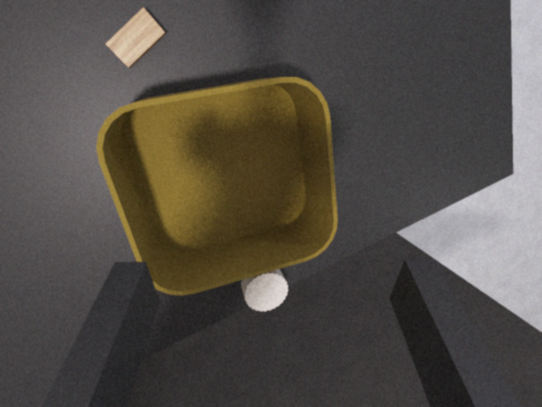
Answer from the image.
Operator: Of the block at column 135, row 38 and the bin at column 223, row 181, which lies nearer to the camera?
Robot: block
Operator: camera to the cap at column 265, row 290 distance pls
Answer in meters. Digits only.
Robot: 0.386
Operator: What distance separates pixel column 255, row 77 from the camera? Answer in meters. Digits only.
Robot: 0.321
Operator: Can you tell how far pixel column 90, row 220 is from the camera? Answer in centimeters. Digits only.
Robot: 32.7
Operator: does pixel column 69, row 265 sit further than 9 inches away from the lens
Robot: yes
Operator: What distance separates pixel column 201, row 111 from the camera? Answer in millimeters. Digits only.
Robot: 315
